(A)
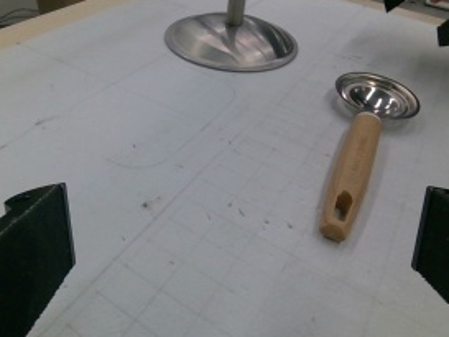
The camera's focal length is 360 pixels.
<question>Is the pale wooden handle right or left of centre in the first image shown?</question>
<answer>right</answer>
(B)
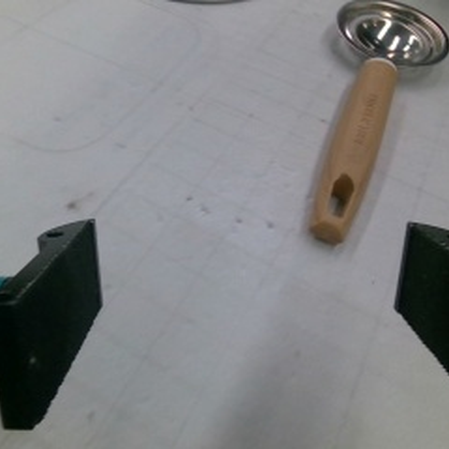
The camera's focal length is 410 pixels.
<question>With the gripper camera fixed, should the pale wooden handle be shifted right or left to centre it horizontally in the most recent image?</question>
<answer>left</answer>
